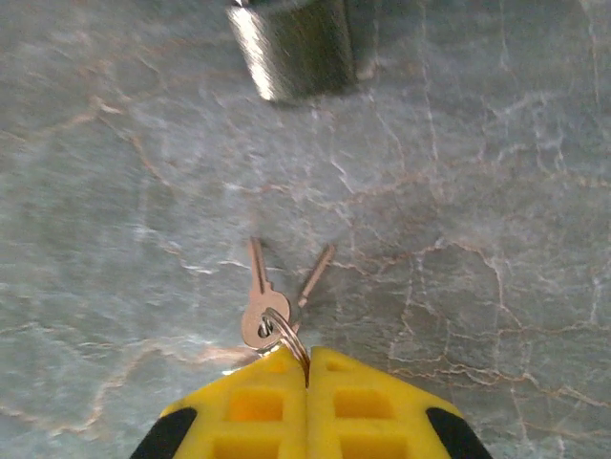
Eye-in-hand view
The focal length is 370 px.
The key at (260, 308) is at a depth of 121 millimetres.
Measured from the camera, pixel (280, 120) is 125 millimetres away.
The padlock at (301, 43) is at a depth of 102 millimetres.
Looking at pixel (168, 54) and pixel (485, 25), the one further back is pixel (168, 54).
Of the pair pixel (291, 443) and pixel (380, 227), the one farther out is pixel (380, 227).
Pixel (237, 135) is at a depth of 128 millimetres.
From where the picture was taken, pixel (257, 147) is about 126 millimetres away.
